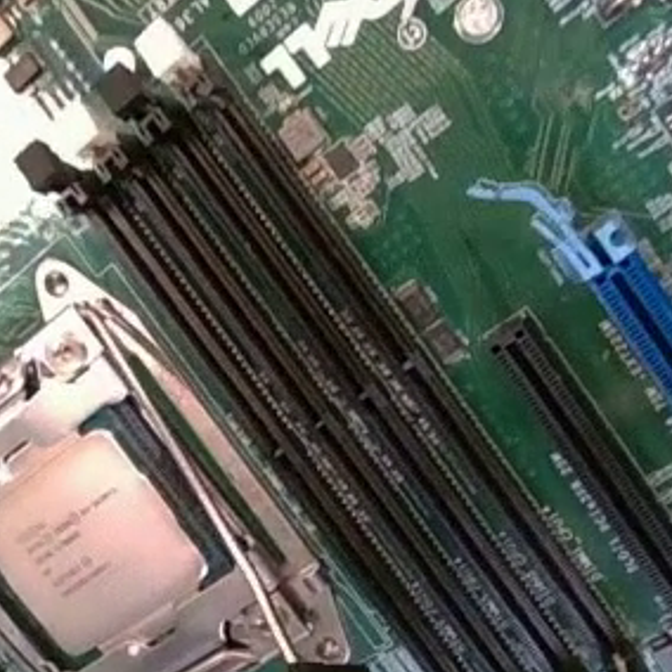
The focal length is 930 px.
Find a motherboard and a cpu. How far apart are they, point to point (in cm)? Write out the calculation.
Motherboard: at (448, 216), depth ≈ 17.0 cm
Cpu: at (84, 550), depth ≈ 19.9 cm
Gap across the image ≈ 9.7 cm
Depth gap = 19.9 - 17.0 = 2.9 cm
Total distance = sqrt(gap across the image^2 + depth gap^2) = sqrt(9.7^2 + 2.9^2) = 10.1 cm
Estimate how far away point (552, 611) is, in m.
0.184
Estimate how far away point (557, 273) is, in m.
0.168
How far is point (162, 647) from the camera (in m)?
0.203
